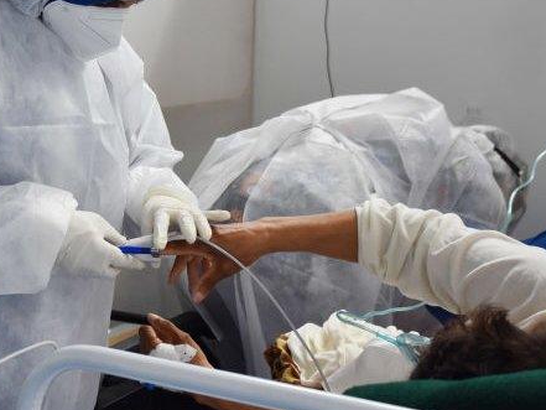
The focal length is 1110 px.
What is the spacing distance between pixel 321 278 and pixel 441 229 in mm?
721

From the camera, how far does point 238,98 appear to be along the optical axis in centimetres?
350

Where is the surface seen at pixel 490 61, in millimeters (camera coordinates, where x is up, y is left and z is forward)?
(412, -622, 3208)

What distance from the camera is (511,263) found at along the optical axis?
1600 mm

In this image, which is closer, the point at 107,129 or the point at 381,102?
the point at 107,129

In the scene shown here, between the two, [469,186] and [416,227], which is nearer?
[416,227]

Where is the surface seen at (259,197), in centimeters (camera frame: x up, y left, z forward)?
(2, 3, 245)

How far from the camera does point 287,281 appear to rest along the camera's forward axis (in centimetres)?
244

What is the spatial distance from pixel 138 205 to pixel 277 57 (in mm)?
1691

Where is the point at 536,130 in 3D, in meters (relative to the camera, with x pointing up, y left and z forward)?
(0.21, -0.74, 3.18)

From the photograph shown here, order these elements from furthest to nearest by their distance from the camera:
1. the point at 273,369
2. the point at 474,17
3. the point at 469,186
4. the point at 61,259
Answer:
the point at 474,17 → the point at 469,186 → the point at 273,369 → the point at 61,259

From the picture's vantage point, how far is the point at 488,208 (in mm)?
2607

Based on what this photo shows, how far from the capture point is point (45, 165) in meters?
1.73

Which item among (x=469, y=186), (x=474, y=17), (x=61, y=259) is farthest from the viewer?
(x=474, y=17)

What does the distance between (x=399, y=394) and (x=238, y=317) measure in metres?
1.20

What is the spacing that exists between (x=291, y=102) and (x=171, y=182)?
164cm

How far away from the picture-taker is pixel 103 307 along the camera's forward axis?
1.91 m

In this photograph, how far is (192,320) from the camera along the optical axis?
2.59m

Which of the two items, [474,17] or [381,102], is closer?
[381,102]

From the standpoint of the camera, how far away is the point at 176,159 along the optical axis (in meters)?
2.05

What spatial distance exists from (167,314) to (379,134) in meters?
0.93

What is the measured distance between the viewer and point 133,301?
302 centimetres

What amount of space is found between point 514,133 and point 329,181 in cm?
96
